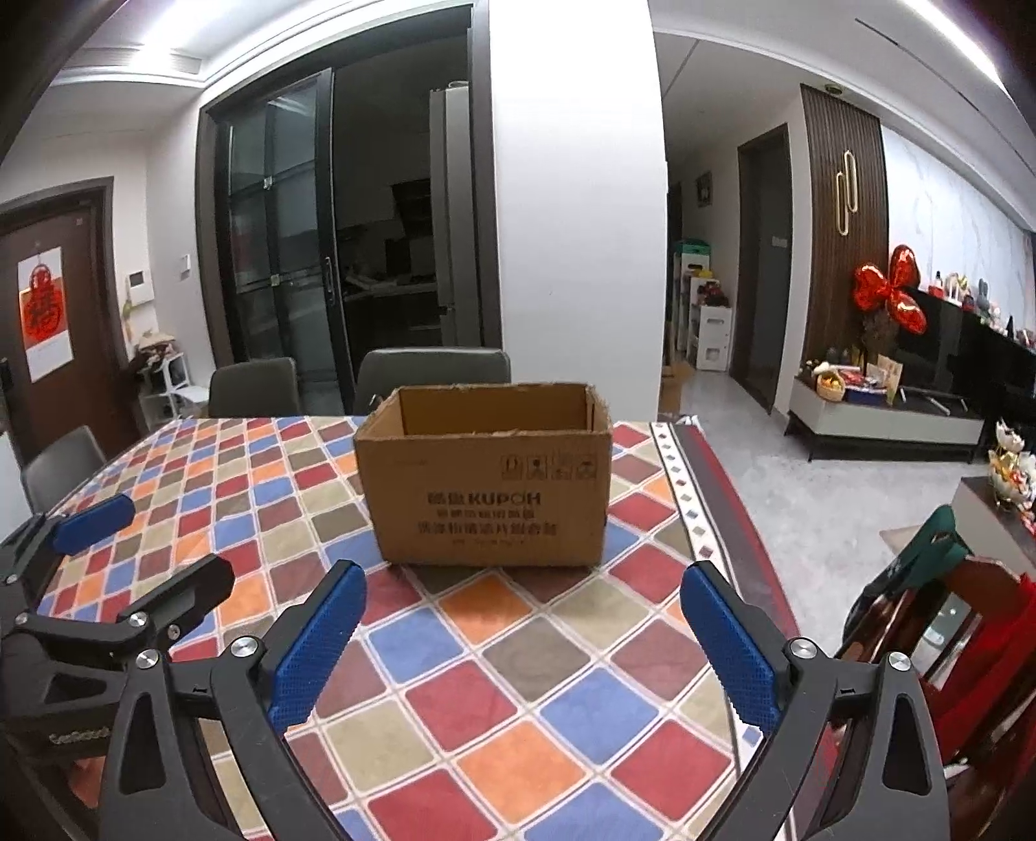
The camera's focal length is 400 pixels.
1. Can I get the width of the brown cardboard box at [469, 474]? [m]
Roughly 0.227 meters.
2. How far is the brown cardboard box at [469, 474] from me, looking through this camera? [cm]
About 34.3 centimeters.
